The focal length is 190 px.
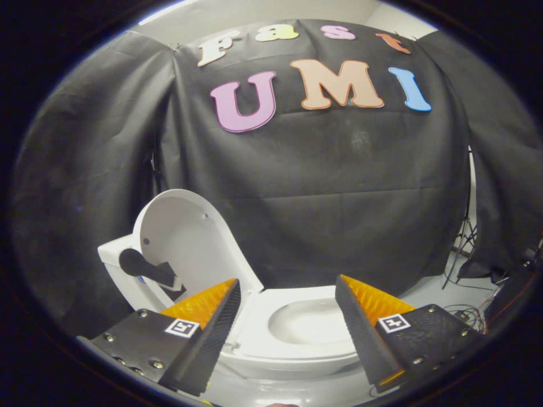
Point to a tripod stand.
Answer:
(463,243)

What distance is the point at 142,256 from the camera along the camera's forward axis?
0.218 meters

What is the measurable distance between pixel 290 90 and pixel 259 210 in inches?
24.04

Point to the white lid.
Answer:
[187,237]

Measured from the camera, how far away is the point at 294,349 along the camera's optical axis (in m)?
0.275

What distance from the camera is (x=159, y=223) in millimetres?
319

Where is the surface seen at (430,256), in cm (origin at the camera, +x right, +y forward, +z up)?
(77.4, 62.1, -29.1)

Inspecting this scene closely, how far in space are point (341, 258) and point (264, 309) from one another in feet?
1.405

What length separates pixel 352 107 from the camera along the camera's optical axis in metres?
0.609

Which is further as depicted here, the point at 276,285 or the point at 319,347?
the point at 276,285

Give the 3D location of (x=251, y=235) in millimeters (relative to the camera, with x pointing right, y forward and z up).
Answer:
(-90, 824, -165)

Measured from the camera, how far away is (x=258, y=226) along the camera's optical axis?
806 millimetres

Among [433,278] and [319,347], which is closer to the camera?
[319,347]

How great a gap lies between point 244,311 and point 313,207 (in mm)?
506

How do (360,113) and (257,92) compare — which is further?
(257,92)

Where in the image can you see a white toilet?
(283,333)

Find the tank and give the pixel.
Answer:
(116,265)

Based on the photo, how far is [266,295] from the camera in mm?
523

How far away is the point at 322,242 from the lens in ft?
2.419

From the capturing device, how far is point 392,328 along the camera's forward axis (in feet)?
0.173

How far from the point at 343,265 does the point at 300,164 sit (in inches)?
20.93
